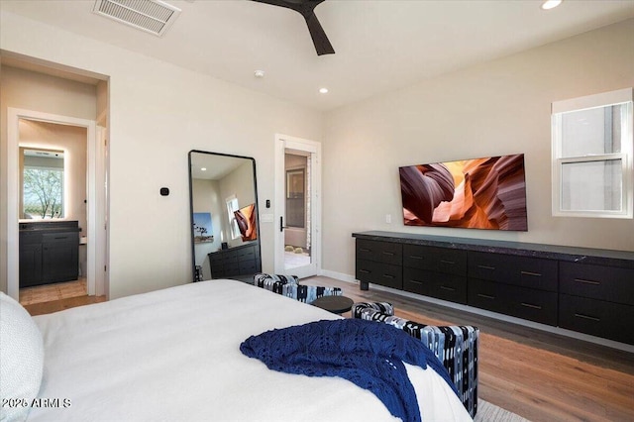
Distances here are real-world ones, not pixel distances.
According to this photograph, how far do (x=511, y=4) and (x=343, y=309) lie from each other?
9.23 ft

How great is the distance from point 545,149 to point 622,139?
574 mm

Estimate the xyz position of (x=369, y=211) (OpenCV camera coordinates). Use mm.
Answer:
(836, 8, 4605)

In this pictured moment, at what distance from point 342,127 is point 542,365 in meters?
3.97

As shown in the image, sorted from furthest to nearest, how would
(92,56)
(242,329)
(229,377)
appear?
(92,56) → (242,329) → (229,377)

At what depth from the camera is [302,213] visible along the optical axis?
20.8 ft

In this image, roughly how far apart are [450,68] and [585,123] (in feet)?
4.97

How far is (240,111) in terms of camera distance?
4.07 metres

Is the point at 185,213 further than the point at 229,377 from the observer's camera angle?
Yes

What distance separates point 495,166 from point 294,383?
3262 mm

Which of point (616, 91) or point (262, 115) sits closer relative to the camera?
point (616, 91)

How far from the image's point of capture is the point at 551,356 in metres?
2.50

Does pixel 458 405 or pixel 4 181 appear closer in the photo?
pixel 458 405

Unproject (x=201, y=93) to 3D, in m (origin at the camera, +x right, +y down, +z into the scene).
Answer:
(-1.45, -1.48, 3.68)

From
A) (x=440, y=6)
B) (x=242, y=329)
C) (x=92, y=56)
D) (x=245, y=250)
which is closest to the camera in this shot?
(x=242, y=329)

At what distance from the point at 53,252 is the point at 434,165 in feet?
19.2

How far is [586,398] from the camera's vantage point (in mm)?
1962

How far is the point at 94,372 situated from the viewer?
1.09 metres

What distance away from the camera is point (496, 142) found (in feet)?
11.0

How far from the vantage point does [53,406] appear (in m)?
0.91

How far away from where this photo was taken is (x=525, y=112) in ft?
10.3

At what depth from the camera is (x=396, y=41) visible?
2910 millimetres

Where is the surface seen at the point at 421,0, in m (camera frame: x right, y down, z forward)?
(0.83, -1.68, 2.33)
